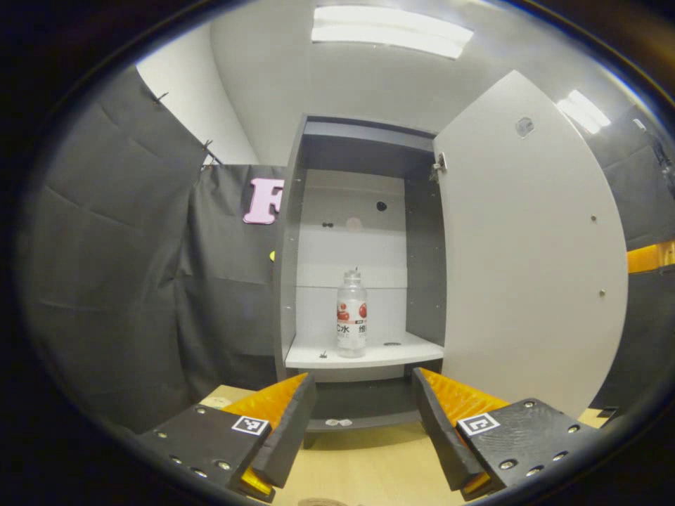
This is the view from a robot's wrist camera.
Query: Estimate the distance between the camera and pixel (230,109). Don't use digits.
Result: one thousand eight hundred forty millimetres
Query: hey which is further back, pixel (449,128) or pixel (264,251)
Result: pixel (264,251)
Query: Compute the depth of pixel (551,247) in camera coordinates. Don't use digits.
Result: one hundred eighty-eight millimetres
Query: What's the distance from my viewpoint to pixel (233,316)? Don't use digits.
Result: nine hundred five millimetres
Query: What depth would a depth sensor at the camera report for pixel (451,377)? Don't use digits.
Result: three hundred sixty-two millimetres
Query: What's the z-distance of pixel (448,328) from the camera? Don't use digits.
Result: four hundred thirteen millimetres
Query: Next, the distance between pixel (448,328) and pixel (264,251). Don't use digits.
Result: nine hundred thirty-five millimetres
